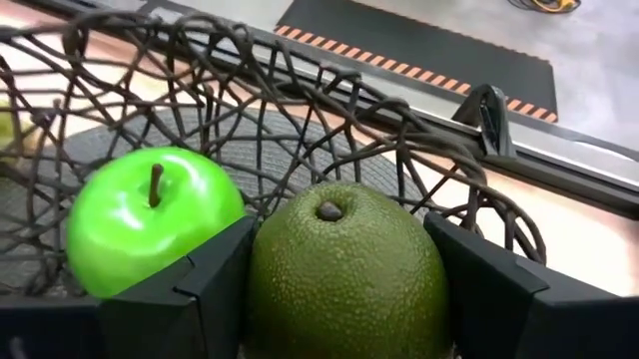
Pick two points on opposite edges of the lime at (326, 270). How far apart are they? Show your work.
Physical size ≈ 5.2 cm
Opposite edges: (250, 270), (444, 270)
Apparent size = 444 − 250 = 194 px
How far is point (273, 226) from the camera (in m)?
0.092
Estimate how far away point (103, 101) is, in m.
0.267
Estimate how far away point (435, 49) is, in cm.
169.9
